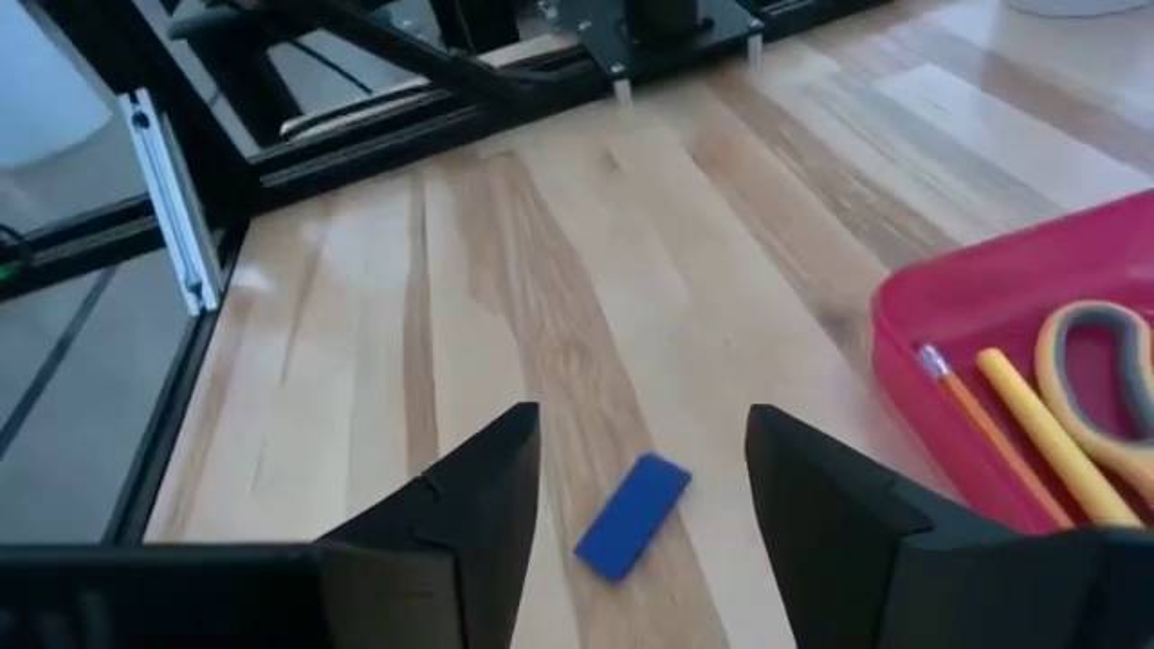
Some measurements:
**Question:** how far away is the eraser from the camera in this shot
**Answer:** ~21.8 centimetres

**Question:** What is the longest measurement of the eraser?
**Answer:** ~5.1 centimetres

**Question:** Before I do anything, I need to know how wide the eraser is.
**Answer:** ~2.3 centimetres

